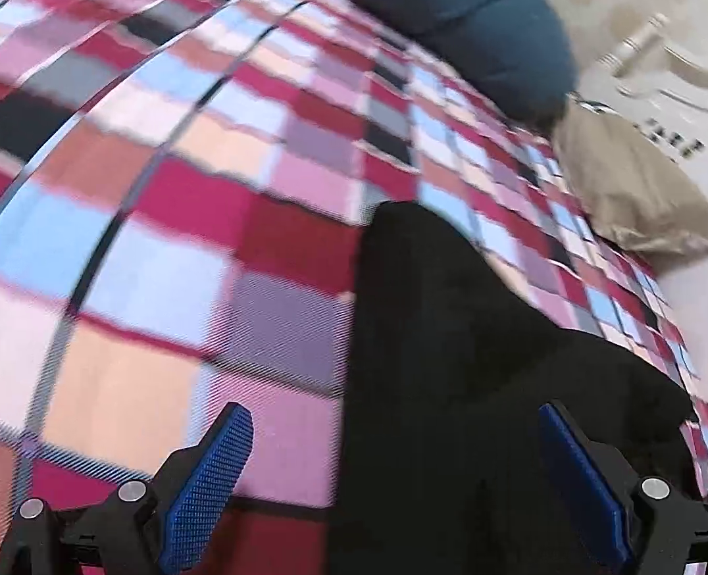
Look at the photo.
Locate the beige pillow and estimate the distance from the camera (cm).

[628, 187], 62.8 cm

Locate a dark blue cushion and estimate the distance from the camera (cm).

[470, 16], 63.5 cm

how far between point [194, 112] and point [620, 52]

The distance is about 156.5 cm.

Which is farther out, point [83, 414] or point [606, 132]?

Point [606, 132] is more distant.

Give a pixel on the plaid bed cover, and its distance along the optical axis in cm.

[128, 200], 19.5 cm

